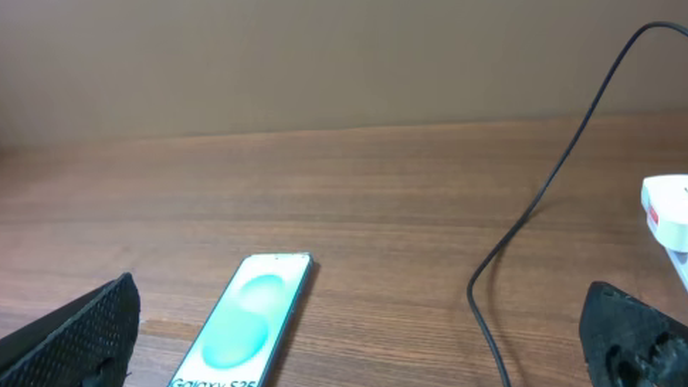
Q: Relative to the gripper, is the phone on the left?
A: Yes.
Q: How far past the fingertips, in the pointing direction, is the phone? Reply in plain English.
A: Moving straight along its axis, the tool tip reaches the level of the phone after 15.5 centimeters.
